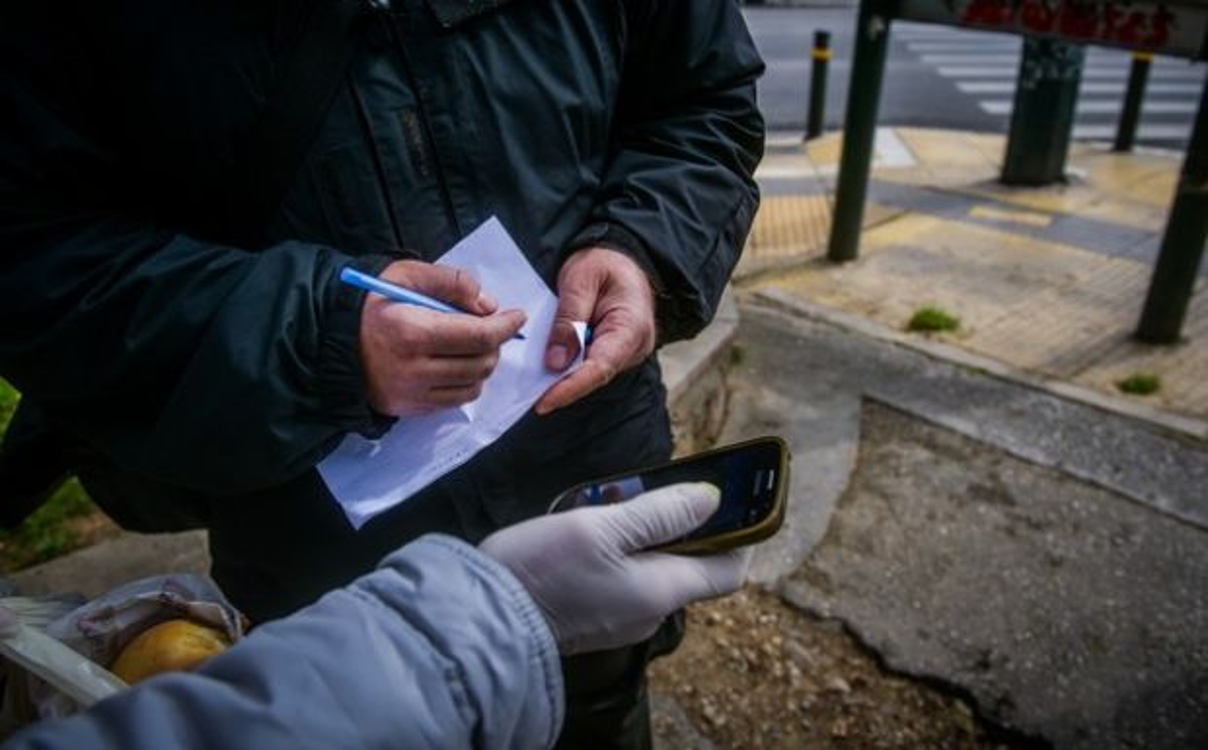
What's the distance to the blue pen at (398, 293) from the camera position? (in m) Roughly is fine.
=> Estimated at 0.76 m.
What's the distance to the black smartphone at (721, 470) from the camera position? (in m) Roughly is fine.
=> Estimated at 0.83 m.
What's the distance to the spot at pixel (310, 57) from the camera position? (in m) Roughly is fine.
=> Estimated at 0.77 m.
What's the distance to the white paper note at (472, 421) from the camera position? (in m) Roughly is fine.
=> Estimated at 0.83 m.
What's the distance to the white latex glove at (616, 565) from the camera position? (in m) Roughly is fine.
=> Estimated at 0.72 m.
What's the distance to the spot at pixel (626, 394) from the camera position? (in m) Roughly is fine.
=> Estimated at 0.95 m.
